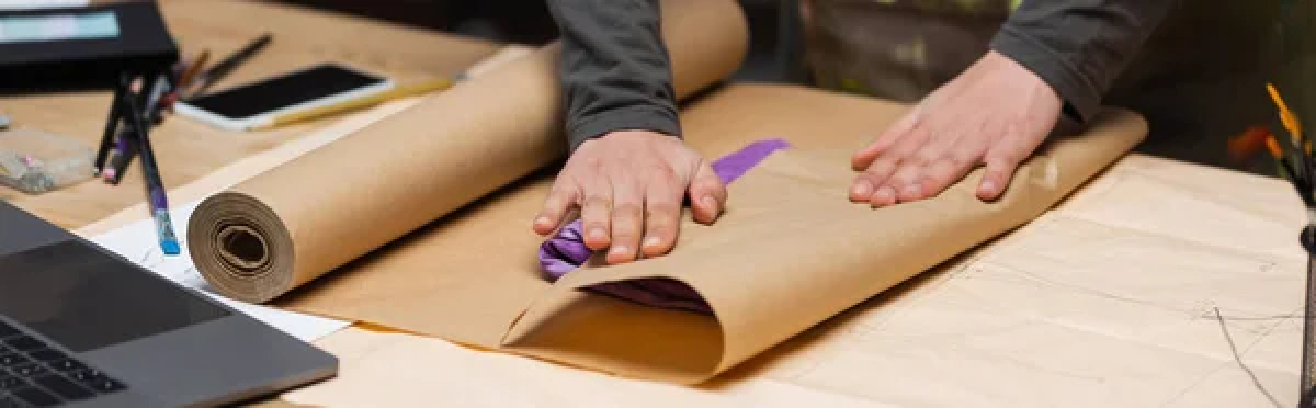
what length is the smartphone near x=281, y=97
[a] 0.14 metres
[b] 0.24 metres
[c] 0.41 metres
a
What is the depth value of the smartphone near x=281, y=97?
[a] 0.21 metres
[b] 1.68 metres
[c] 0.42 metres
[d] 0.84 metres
b
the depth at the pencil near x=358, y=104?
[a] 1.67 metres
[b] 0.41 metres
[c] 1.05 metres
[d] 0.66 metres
a
